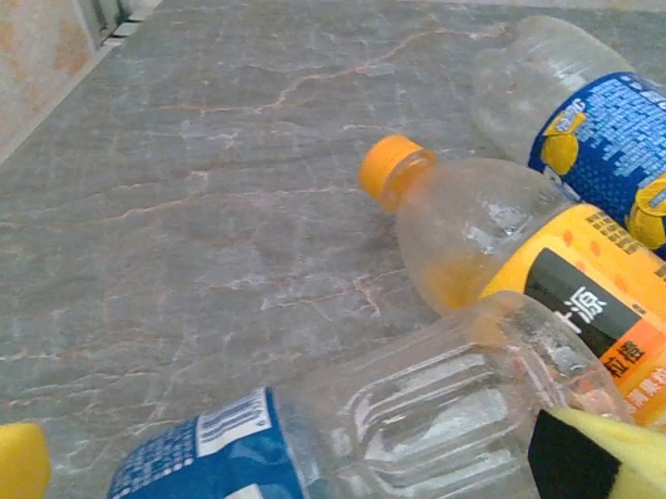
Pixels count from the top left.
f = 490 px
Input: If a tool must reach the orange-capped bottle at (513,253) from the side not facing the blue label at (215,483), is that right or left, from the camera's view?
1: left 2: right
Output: 2
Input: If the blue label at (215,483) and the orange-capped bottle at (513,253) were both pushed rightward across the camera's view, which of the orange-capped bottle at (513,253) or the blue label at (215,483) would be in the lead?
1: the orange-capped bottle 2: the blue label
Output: 1
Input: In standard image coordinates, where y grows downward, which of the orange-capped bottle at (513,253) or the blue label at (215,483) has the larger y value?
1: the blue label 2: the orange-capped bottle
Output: 1
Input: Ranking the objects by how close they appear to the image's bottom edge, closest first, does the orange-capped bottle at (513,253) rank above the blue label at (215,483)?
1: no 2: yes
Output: 1
